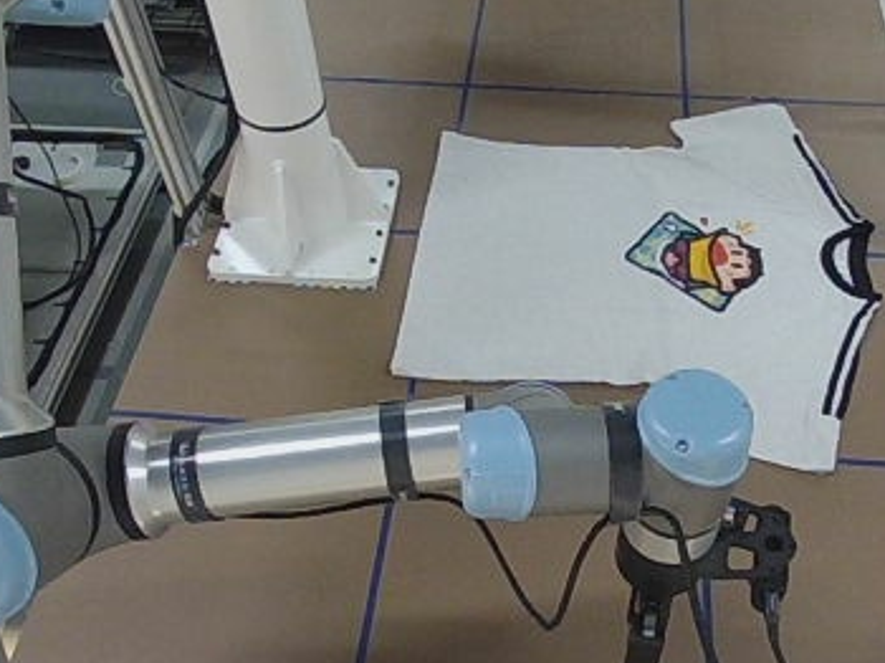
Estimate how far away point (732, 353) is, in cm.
133.9
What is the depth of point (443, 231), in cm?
147.7
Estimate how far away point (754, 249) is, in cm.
145.5
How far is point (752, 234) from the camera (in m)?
1.483
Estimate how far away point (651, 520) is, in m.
0.663
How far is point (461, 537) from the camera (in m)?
1.161
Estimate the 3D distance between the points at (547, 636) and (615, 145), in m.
0.935
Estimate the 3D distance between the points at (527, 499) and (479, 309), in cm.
81.3
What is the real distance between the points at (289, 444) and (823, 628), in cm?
67.6
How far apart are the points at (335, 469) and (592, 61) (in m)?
1.324
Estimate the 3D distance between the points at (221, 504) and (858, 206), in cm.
119.6
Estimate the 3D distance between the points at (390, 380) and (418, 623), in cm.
37.5
